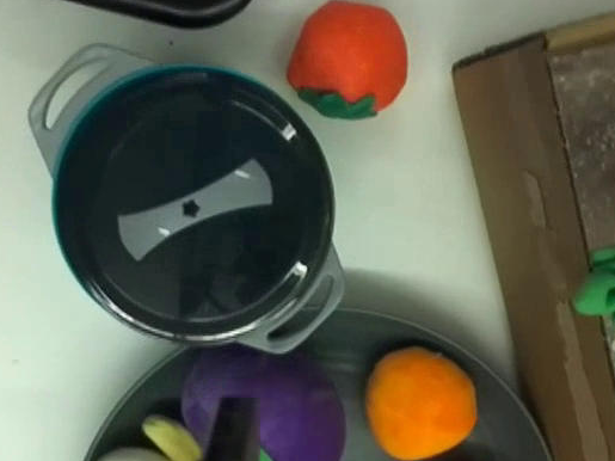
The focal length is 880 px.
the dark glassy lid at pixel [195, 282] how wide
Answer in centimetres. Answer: 11.4 centimetres
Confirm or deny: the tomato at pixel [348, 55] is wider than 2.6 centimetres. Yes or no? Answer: yes
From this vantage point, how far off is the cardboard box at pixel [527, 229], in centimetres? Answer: 39.2 centimetres
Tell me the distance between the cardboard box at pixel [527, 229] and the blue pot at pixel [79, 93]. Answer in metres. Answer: 0.200 metres
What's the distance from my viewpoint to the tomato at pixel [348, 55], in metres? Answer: 0.392 metres
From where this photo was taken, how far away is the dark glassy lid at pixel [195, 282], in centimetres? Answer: 35.8 centimetres
